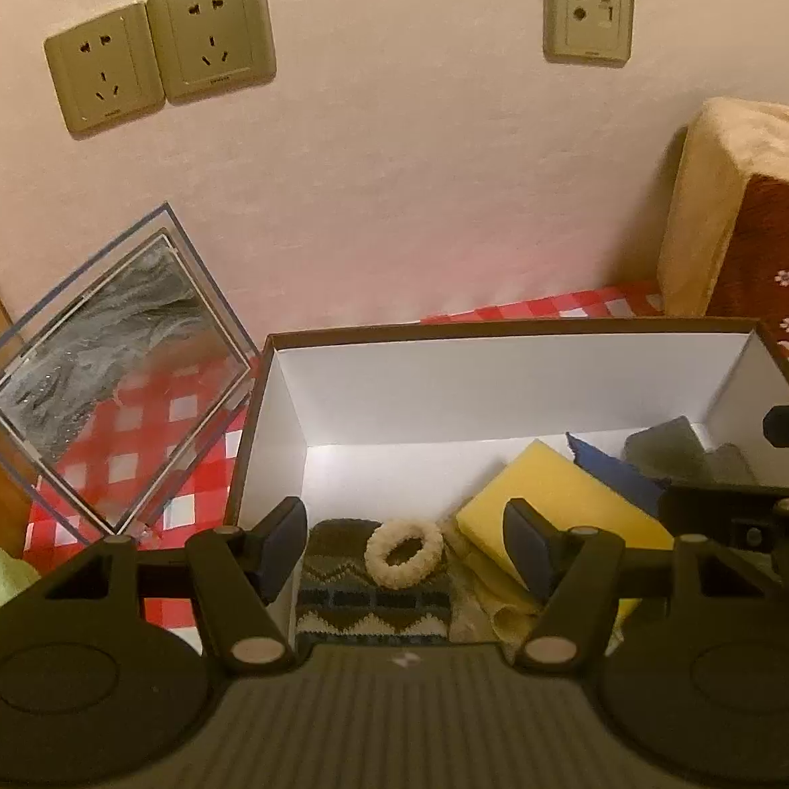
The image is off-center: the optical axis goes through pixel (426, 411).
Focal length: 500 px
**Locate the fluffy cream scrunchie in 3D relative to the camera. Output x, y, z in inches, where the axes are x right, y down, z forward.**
0.0, 4.3, 10.8

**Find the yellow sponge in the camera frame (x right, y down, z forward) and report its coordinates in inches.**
3.1, 2.0, 10.9

